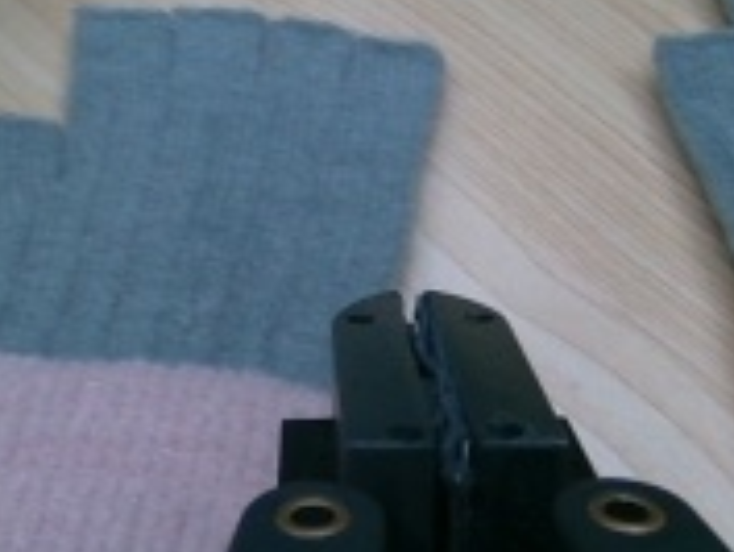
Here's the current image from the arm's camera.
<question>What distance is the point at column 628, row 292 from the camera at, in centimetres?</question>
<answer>20 centimetres</answer>
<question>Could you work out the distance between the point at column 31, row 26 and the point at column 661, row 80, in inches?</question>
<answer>6 inches</answer>
